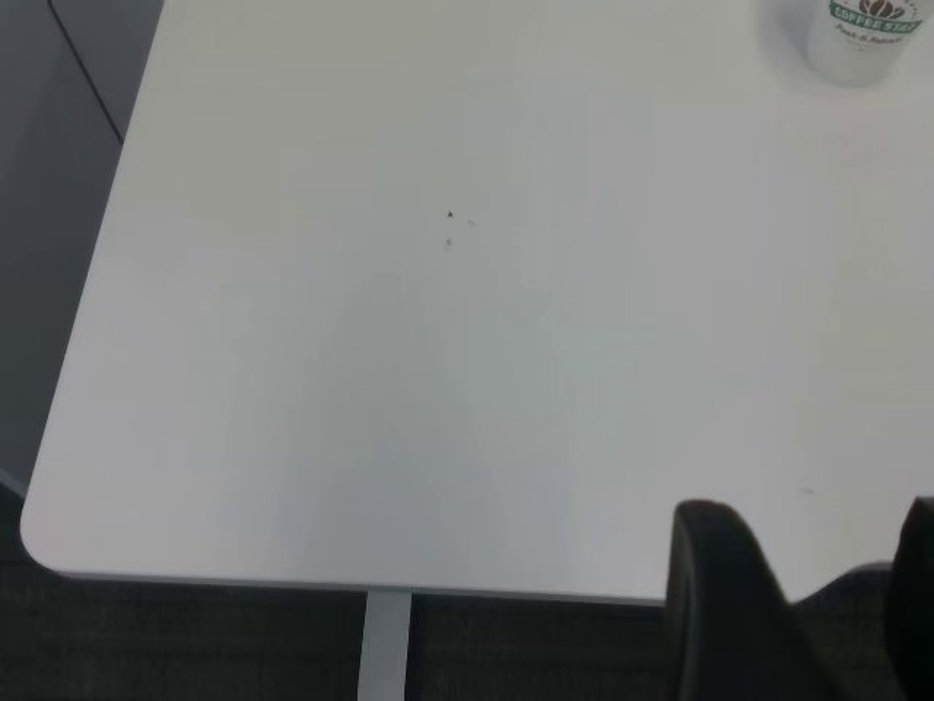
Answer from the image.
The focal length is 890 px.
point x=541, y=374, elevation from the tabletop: 0 centimeters
